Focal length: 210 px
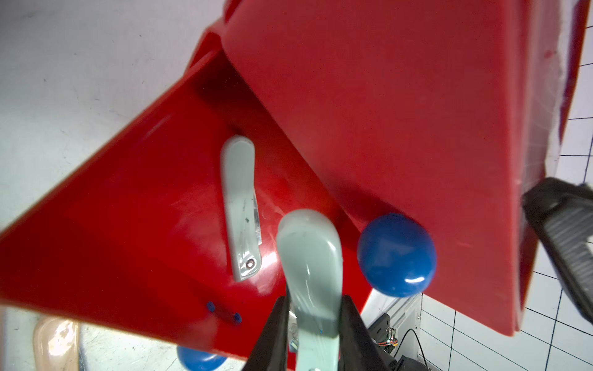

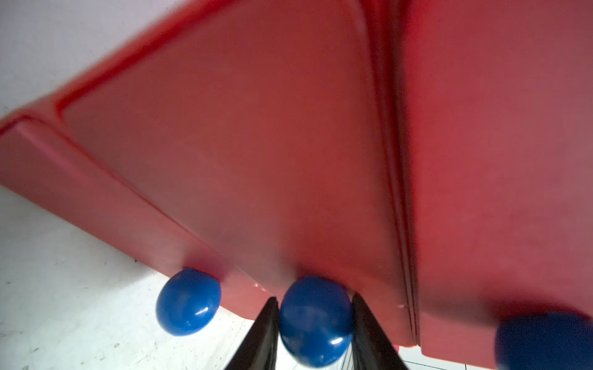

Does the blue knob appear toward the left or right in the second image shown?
Left.
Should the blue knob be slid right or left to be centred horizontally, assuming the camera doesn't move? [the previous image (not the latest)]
Left.
